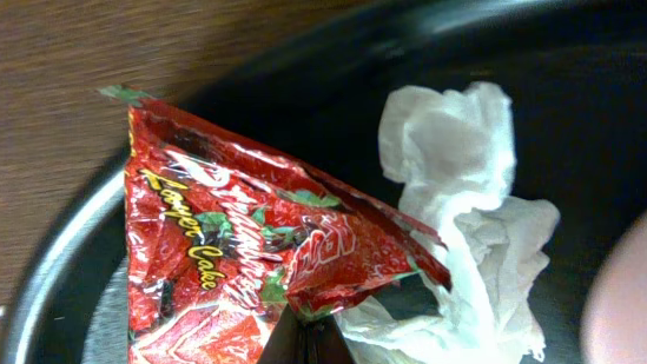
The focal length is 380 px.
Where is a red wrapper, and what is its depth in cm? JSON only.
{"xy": [256, 237], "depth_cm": 8.2}
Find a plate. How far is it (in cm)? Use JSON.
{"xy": [573, 37], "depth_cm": 7.4}
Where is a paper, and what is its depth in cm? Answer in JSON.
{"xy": [449, 353], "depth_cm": 9.6}
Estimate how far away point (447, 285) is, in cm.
9.0
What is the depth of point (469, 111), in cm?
8.2
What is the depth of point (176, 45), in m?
0.094
